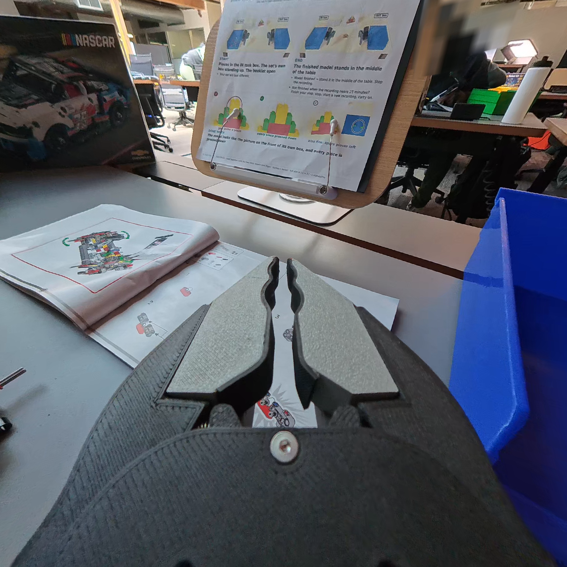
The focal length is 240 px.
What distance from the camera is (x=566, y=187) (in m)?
1.73

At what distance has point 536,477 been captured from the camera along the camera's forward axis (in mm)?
150

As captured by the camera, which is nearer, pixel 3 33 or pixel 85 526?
pixel 85 526

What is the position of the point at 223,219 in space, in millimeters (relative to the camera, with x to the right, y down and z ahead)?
(-103, -111, 412)

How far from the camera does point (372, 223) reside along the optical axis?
1.350 feet

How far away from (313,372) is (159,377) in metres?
0.04

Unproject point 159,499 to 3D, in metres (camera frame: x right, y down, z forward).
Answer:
(-0.022, 0.039, 0.043)

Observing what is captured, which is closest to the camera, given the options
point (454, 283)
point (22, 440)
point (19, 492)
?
point (19, 492)

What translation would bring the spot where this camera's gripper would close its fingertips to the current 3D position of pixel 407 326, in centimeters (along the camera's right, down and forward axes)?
(12.6, 5.8, 8.8)

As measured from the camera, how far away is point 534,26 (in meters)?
3.89

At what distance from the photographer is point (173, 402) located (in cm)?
6.2

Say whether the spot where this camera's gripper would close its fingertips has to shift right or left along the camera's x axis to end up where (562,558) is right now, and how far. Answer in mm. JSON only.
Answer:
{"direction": "right", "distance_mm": 133}

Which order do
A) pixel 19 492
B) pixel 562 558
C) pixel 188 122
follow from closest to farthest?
pixel 562 558
pixel 19 492
pixel 188 122

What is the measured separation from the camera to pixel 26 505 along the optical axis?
0.14 metres

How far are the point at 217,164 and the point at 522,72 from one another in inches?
172.04

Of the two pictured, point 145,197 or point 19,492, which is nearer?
point 19,492

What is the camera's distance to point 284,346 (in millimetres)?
217

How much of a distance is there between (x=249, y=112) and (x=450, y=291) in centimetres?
38.0

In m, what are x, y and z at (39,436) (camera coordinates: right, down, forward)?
(-0.167, 0.105, 0.163)

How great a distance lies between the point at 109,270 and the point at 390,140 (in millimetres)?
367

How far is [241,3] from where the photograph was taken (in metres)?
0.35

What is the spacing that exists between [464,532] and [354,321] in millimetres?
56

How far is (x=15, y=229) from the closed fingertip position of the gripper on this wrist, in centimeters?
47.5

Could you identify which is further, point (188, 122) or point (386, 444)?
point (188, 122)

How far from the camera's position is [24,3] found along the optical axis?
4649 mm

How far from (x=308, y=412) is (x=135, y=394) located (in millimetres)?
142

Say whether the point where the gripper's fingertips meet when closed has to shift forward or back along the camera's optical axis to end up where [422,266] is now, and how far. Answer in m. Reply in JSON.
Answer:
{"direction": "forward", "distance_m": 0.170}
